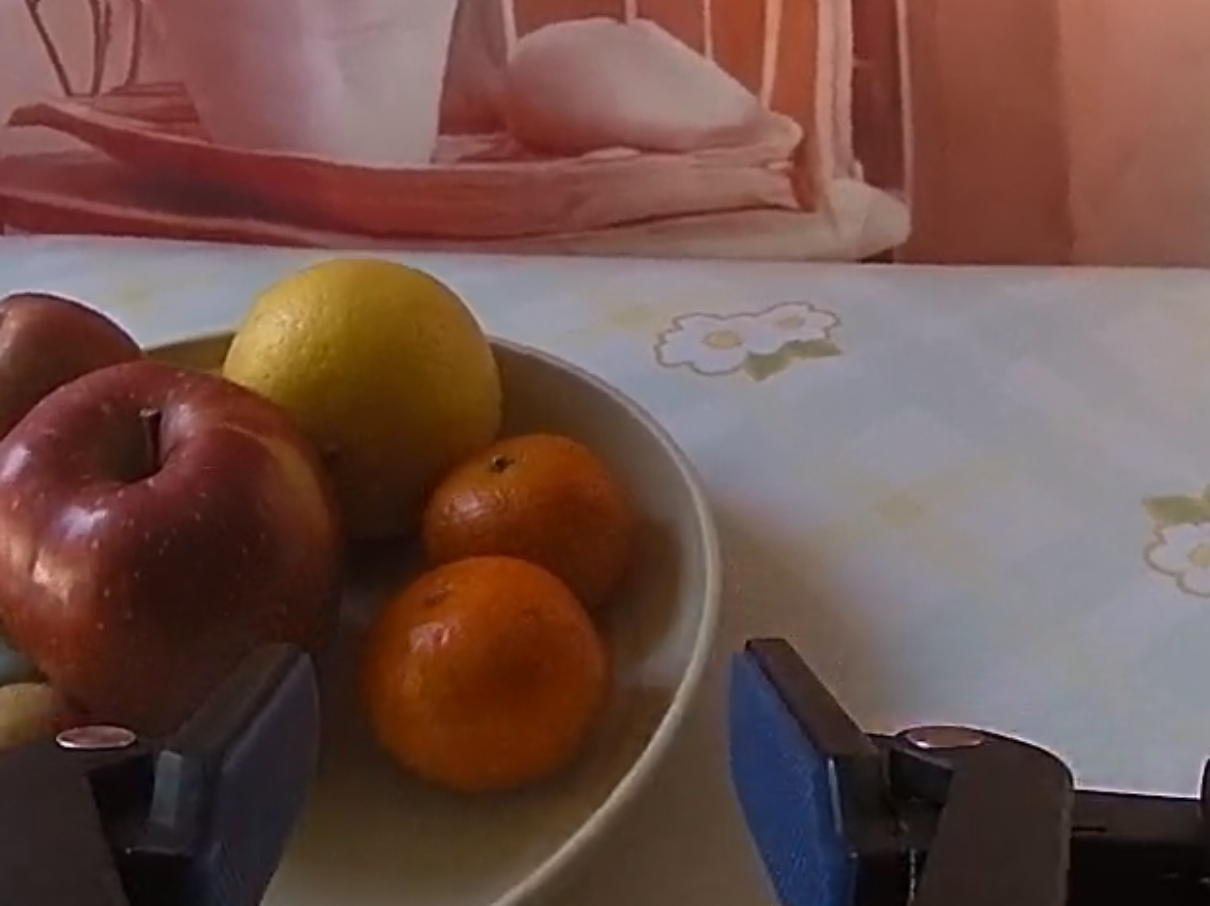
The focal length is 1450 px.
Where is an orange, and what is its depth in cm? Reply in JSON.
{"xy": [486, 670], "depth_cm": 21.5}
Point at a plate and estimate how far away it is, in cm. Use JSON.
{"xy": [399, 879], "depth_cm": 21.0}
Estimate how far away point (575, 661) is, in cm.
21.9
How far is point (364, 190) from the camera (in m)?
0.54
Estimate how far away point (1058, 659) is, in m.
0.24
